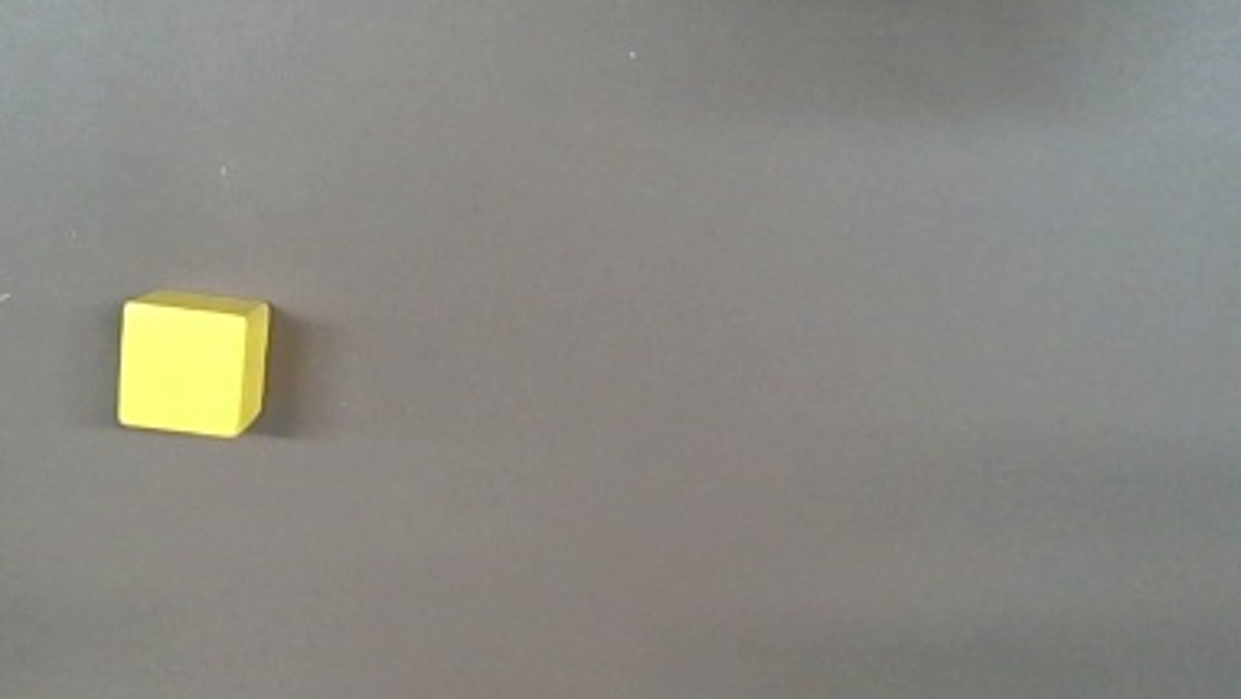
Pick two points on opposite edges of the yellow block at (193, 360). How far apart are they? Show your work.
Actual size ≈ 5.4 cm
Edge pixels: (187, 431), (199, 295)
Apparent size = √((199 − 187)² + (431 − 295)²) = 137 px
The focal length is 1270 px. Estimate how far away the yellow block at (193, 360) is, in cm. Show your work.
Distance from the camera = focal length × actual size / apparent size = 1270 × 5.4 / 137 = 50.1 cm
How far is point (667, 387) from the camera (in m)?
0.537
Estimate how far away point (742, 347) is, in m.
0.531
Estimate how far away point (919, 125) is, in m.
0.506
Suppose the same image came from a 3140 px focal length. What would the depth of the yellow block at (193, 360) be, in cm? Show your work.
Distance from the camera = focal length × actual size / apparent size = 3140 × 5.4 / 137 = 123.8 cm
